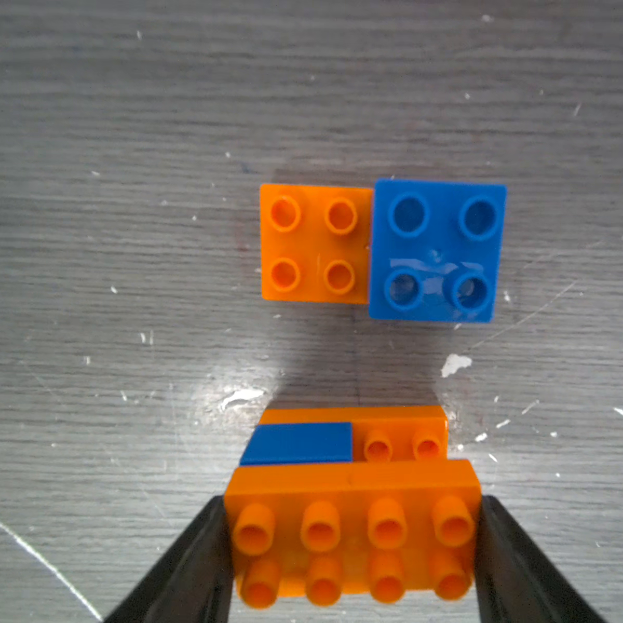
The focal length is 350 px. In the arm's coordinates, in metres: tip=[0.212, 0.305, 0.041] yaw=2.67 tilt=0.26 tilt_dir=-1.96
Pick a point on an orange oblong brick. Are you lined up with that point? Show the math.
Orange oblong brick: at (354, 481)
Where the gripper would land: (365, 512)
Error right in the image ~ -0.003 m
Error up in the image ~ 0.014 m
Image right, in the arm's axes = (cos(yaw), sin(yaw)) = (cos(2.67), sin(2.67)) = (-0.891, 0.454)
Image up, in the arm's axes = (-sin(yaw), cos(yaw)) = (-0.454, -0.891)
Move = error right * image right + error up * image up = -0.003 * (-0.891, 0.454) + 0.014 * (-0.454, -0.891) = (-0.004, -0.014) m
New position = tip + move = (0.212, 0.305) + (-0.004, -0.014) = (0.208, 0.291) m
Length of the move = sqrt((-0.004)**2 + (-0.014)**2) = 0.015 m
Lined up (within 0.02 m)? 0.015 < 0.02, so yes
